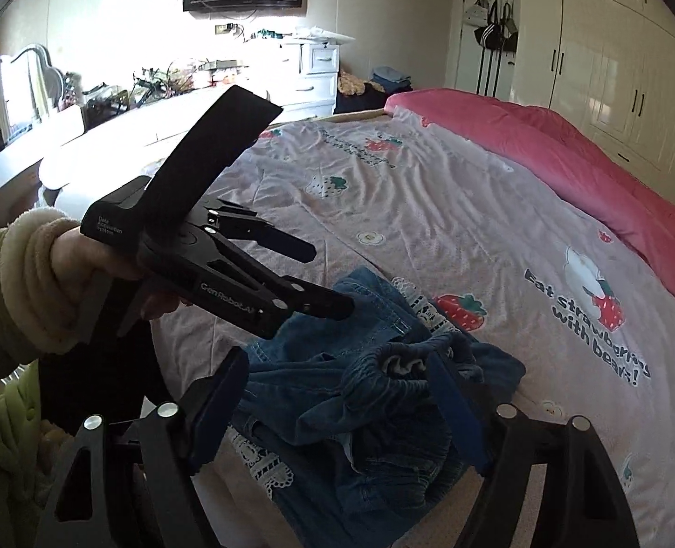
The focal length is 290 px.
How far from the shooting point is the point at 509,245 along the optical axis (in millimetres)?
372

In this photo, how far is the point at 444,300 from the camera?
0.983 feet

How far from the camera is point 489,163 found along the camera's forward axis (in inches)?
23.09

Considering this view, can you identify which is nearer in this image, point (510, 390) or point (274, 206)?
point (510, 390)

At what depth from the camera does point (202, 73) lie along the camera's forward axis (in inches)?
43.75

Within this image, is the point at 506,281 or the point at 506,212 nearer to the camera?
the point at 506,281

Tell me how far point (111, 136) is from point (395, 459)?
4.837 feet

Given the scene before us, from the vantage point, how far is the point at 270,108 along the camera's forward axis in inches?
4.54

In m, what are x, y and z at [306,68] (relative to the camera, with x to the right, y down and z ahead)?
(-0.177, -1.195, 1.339)

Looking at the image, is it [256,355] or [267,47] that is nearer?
[256,355]

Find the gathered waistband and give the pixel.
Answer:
[387, 372]

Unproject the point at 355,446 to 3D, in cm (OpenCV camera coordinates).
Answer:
(1.1, 10.2, 14.6)

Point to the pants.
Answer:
(364,484)

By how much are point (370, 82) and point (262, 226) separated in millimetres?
1942

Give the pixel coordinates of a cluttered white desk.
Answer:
(106,111)

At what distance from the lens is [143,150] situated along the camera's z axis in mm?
1013

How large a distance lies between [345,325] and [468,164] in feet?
1.799

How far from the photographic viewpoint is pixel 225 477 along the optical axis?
0.616 feet

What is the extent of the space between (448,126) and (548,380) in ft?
2.435

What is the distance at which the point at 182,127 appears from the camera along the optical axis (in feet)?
3.651
